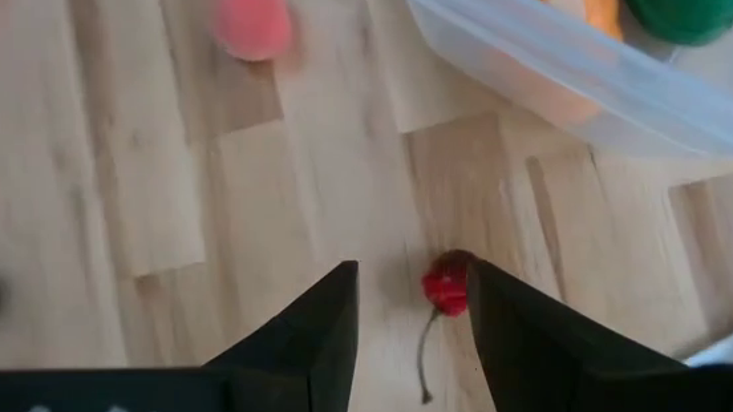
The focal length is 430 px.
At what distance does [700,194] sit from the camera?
0.151 metres

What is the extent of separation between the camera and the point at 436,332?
16.4cm

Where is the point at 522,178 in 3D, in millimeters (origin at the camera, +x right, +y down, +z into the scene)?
(59, -10, 162)

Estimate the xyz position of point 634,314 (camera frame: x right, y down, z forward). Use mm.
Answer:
(97, 39, 153)

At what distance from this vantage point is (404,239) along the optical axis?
0.167m

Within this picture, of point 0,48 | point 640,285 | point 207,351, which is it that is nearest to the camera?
point 640,285

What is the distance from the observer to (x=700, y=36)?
0.429 feet

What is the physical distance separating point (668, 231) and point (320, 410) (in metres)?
0.147

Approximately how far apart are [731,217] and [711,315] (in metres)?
0.036

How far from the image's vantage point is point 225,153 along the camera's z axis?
181 mm

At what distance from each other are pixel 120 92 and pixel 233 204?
0.072m

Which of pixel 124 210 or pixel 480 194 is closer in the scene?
pixel 480 194

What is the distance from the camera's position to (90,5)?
0.195m

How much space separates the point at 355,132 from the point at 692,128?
0.376ft

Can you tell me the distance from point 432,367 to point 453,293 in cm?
3.5

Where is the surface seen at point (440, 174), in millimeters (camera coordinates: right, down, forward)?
(29, -12, 167)

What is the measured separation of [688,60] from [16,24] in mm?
284

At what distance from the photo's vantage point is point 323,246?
0.172 meters

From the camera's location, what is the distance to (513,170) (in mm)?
162

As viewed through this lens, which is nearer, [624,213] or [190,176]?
[624,213]

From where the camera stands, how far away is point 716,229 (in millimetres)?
150

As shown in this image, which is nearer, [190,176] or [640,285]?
[640,285]

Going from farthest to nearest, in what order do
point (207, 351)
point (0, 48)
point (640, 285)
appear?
point (0, 48) → point (207, 351) → point (640, 285)
